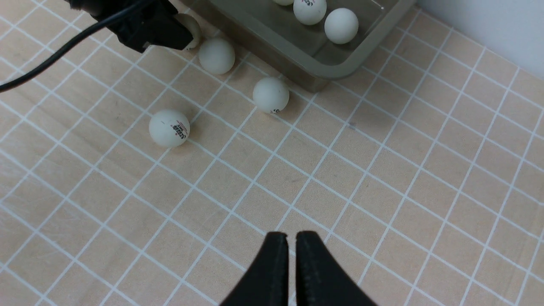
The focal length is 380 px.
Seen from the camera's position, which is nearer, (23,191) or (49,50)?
(23,191)

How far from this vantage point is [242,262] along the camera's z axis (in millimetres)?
376

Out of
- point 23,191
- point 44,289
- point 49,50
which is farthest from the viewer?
point 49,50

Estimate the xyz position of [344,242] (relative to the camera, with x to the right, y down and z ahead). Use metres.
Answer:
(0.065, 0.083, 0.392)

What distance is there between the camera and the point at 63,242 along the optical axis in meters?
0.368

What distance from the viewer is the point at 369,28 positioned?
1.600ft

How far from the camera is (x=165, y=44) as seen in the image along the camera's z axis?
0.393 m

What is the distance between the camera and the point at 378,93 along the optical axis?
46.0cm

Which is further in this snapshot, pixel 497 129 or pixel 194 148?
pixel 497 129

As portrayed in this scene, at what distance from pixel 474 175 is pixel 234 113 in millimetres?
276

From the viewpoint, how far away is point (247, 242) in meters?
0.383

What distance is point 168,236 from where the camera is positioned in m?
0.379

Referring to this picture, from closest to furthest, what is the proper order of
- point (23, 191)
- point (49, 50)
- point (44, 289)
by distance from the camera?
point (44, 289)
point (23, 191)
point (49, 50)

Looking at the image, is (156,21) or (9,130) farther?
(9,130)

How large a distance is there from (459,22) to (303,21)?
0.207 m

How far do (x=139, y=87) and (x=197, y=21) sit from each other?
0.365 feet

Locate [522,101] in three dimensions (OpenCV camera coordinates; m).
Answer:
(0.296, -0.072, 0.474)

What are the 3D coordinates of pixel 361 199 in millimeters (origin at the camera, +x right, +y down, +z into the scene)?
(87, 43, 410)

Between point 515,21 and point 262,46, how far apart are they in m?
0.301

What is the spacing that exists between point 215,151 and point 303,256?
32.8 centimetres

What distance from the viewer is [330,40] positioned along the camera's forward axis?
0.477m

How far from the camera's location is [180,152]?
411 mm

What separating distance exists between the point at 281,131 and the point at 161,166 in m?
0.134
